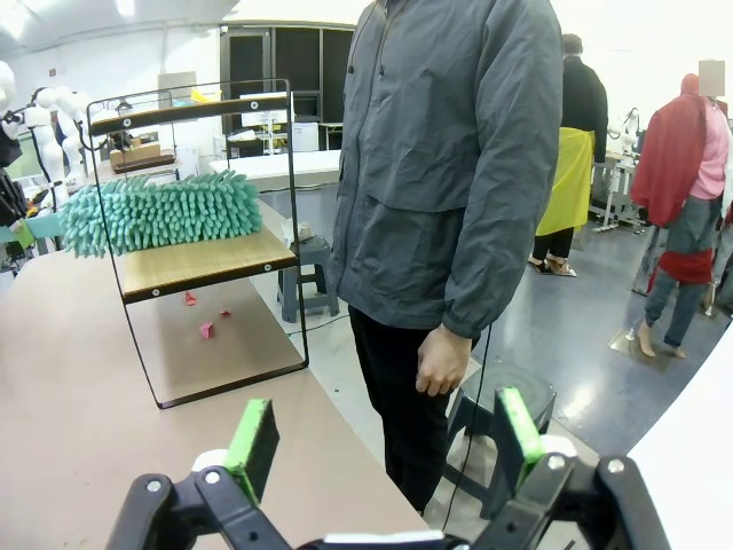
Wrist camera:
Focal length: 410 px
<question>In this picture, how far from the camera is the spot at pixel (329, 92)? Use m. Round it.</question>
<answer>Looks like 7.51m.</answer>
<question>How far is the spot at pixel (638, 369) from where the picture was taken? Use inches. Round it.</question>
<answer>Roughly 71in from the viewpoint.</answer>
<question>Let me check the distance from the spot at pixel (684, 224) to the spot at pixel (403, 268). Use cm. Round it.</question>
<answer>About 182cm apart.</answer>
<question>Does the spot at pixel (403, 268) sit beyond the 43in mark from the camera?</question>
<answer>no</answer>
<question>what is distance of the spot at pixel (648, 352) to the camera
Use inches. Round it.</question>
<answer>Somewhere near 74in.</answer>
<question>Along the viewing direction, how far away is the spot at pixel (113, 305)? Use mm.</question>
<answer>Approximately 690mm.</answer>
